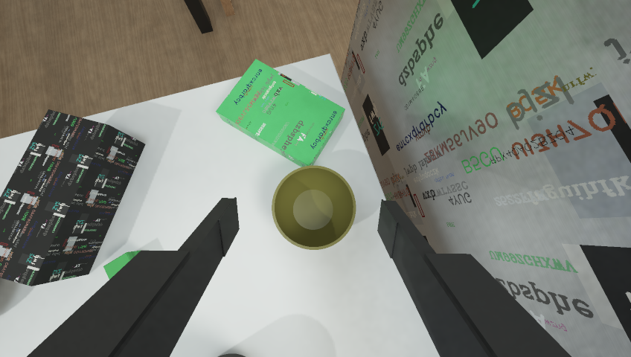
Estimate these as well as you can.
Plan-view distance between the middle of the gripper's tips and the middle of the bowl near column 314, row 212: 2 cm
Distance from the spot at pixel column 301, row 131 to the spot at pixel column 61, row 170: 28 cm
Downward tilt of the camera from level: 78°
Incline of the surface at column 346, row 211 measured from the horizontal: 70°
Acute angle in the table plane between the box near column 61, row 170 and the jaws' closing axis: 76°
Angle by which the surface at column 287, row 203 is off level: 58°
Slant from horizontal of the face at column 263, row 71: 0°
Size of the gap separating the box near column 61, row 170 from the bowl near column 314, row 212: 21 cm
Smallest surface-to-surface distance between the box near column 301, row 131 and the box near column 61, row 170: 11 cm
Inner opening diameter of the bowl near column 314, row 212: 9 cm
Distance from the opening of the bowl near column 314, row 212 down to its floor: 5 cm
